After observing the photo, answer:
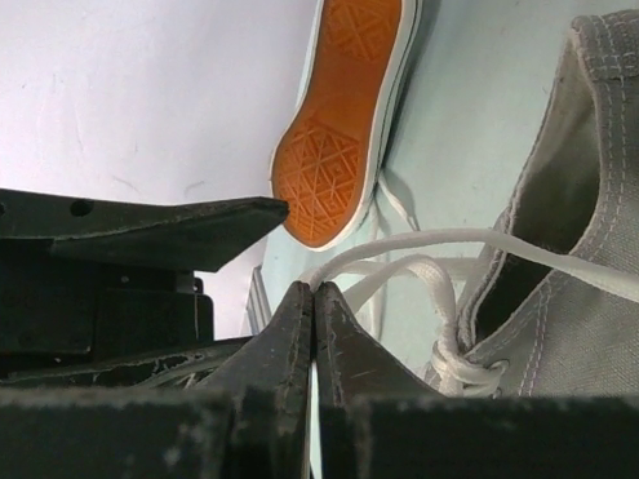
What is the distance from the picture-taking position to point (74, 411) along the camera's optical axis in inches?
1.33

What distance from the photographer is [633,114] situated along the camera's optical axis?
0.124 meters

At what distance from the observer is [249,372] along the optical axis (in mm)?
85

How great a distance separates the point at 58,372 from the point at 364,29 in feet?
0.892

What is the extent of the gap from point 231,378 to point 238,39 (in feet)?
2.351

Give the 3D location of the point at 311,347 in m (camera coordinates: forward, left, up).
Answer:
(0.101, 0.001, -0.019)

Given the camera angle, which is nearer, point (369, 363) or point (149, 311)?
point (369, 363)

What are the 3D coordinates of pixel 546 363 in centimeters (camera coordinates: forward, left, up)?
(17.3, -7.0, -3.8)

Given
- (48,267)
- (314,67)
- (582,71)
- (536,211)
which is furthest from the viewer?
(314,67)

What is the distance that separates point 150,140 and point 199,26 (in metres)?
0.168

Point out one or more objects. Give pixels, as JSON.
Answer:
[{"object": "white lace", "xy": [593, 276]}]

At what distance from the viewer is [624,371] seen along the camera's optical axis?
0.154 m

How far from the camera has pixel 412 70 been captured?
39.0 centimetres

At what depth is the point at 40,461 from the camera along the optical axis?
0.032 metres

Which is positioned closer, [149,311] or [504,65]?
[149,311]

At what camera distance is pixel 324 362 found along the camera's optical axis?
91 millimetres

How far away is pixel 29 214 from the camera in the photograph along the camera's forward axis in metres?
0.207
